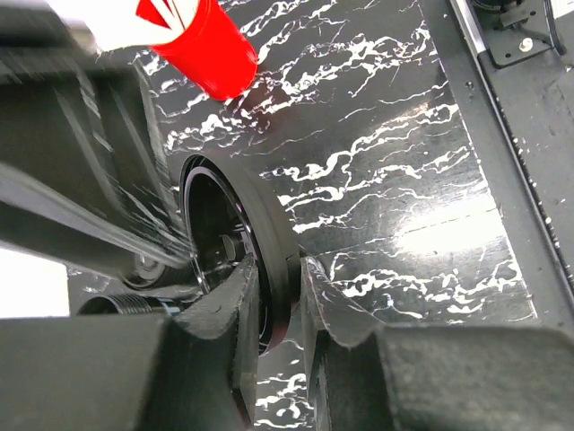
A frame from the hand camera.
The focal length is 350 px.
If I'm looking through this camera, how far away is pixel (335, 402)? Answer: 0.064 meters or so.
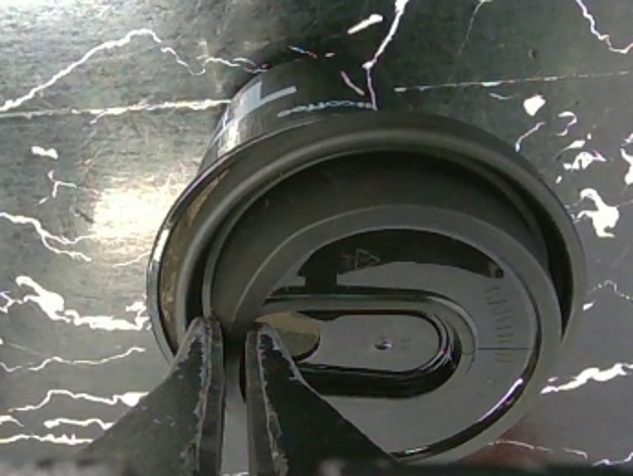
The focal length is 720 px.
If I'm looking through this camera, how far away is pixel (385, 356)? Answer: 0.154 meters or so.
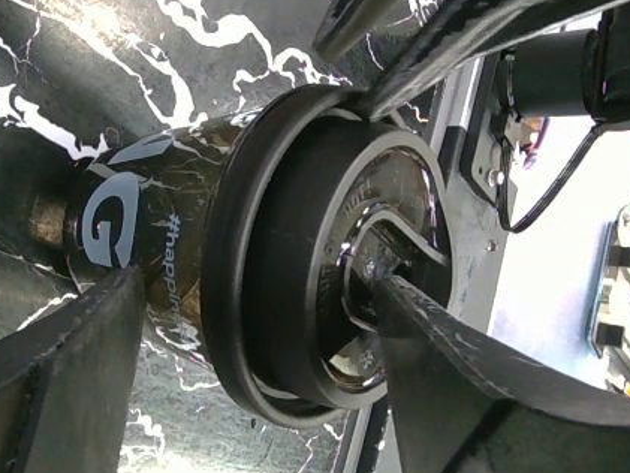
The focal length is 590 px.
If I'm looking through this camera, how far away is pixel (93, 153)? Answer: 0.200 meters or so.
